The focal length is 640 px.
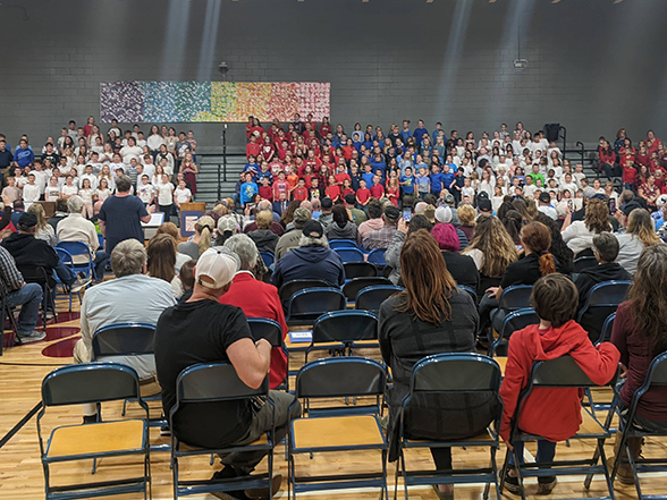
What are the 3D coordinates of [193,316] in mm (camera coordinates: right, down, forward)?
(-583, 278, 2670)

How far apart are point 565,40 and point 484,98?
2.77m

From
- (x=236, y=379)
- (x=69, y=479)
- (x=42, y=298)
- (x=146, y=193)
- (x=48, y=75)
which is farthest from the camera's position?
(x=48, y=75)

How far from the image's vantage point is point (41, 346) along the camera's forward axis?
586 cm

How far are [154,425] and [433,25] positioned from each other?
1621 cm

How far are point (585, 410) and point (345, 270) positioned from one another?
289 cm

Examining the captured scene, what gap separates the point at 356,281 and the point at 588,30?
15766 mm

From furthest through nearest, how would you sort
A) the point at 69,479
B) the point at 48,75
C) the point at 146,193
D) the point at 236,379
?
the point at 48,75 → the point at 146,193 → the point at 69,479 → the point at 236,379

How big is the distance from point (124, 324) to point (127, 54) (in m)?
15.1

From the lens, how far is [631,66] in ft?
57.7

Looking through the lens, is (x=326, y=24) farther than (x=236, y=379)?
Yes

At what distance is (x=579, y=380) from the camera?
2658 mm

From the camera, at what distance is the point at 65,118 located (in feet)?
55.0

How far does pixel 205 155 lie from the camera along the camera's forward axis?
16825mm

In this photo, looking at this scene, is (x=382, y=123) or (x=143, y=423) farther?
(x=382, y=123)

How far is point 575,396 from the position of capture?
278cm

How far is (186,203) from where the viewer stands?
43.1ft

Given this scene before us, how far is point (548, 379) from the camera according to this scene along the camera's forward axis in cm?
267

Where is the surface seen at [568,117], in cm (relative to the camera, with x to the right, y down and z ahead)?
(666, -375, 1772)

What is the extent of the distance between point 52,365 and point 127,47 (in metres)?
13.4

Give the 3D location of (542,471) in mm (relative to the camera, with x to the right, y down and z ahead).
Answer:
(926, 978, 2804)

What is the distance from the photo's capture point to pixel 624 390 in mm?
2940

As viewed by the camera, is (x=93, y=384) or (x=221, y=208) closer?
(x=93, y=384)
